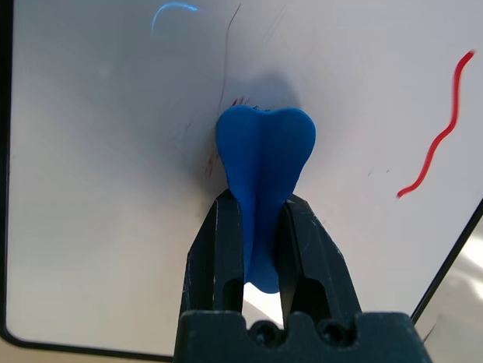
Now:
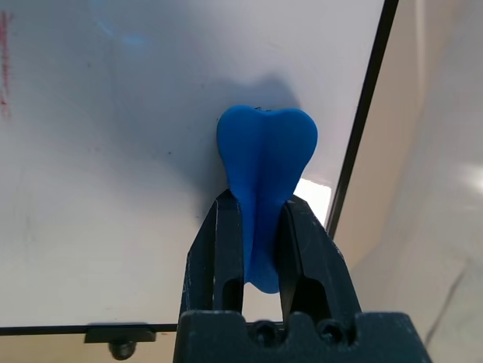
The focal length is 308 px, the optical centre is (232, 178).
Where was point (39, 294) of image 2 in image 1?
[137, 339]
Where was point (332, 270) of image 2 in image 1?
on the gripper
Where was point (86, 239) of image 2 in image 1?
hidden
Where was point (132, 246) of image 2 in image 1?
hidden
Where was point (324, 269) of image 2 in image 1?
on the gripper
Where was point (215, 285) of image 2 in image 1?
on the gripper
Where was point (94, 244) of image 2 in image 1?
hidden
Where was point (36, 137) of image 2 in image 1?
[196, 213]
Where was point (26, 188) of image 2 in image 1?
[169, 251]
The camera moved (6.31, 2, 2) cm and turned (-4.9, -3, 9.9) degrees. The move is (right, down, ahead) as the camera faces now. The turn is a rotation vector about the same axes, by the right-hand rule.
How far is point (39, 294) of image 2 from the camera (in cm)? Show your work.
In image 1: (137, 339)
Lens distortion: small
Without the rotation = (137, 339) rotated by (4.9, 3, -9.9) degrees = (183, 317)
Shift in x = 183 - 39 = 144 px
Pixels from centre = 183 - 232 = -49 px
Depth = (focal length * move right - pixels from centre * move ahead) / shift = (308 * 6.31 - (-49) * 2) / 144 = (1943.48 - (-98)) / 144 = 2041.48 / 144 = 14.2 cm
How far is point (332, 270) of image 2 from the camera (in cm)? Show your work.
In image 1: it moves with the camera, so can't triangulate
Depth by eye: about 8.4 cm
